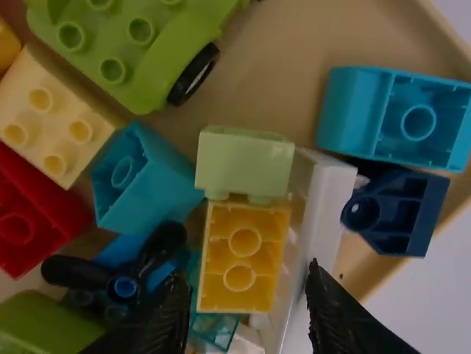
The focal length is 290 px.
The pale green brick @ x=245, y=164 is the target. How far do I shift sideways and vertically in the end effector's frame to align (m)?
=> You'd move 0.001 m right and 0.036 m up.
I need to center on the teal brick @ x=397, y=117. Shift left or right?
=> For the teal brick @ x=397, y=117, it's right.
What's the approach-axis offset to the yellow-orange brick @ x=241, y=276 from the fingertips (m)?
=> It's 0.011 m.
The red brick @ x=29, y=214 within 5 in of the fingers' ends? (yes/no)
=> yes
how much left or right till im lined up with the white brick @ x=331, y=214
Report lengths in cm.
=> I'd say 2.9 cm right.
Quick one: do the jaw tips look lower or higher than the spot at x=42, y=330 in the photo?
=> The jaw tips are higher in the photo.
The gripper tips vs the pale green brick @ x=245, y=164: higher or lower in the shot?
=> In the shot, the gripper tips appear lower than the pale green brick @ x=245, y=164.
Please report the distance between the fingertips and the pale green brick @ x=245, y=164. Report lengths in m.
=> The gap is 0.039 m.
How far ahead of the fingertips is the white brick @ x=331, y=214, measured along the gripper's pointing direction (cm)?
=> About 1.1 cm.
